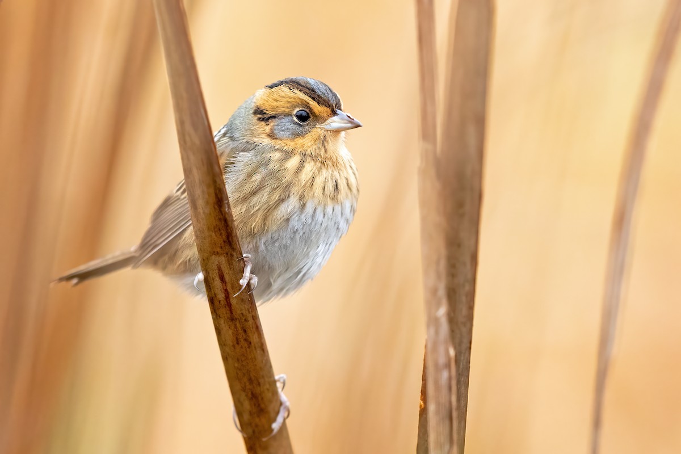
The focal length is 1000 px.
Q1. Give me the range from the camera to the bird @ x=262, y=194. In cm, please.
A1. About 32.3cm

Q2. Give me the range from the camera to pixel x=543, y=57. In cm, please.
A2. About 30.8cm

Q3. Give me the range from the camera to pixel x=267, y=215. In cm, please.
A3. About 32.1cm

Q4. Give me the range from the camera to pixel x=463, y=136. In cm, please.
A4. About 21.7cm

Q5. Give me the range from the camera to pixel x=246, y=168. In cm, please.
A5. About 33.1cm

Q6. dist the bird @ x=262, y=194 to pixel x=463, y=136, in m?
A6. About 0.118m

